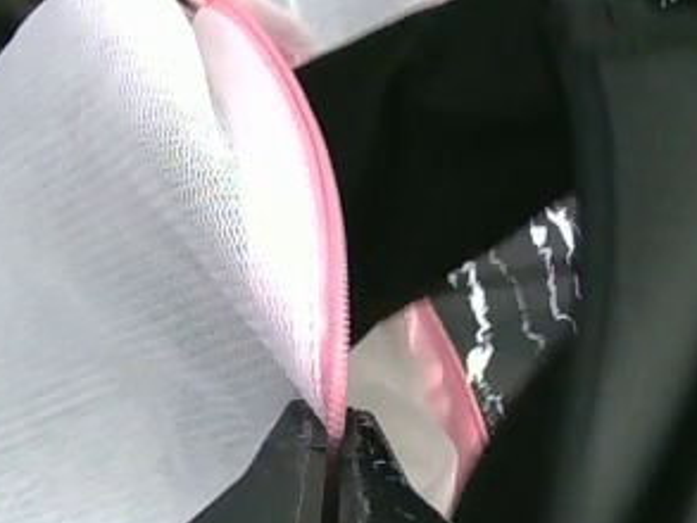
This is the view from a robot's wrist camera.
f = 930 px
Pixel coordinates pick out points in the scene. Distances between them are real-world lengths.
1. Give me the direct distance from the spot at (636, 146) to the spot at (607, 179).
0.8 cm
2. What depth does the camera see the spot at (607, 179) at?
12.9 cm
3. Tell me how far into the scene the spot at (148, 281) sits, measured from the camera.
15.9 cm
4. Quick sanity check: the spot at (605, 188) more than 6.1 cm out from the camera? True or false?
True
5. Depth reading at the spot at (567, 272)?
36.9 cm
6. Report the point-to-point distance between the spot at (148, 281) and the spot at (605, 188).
7.7 cm
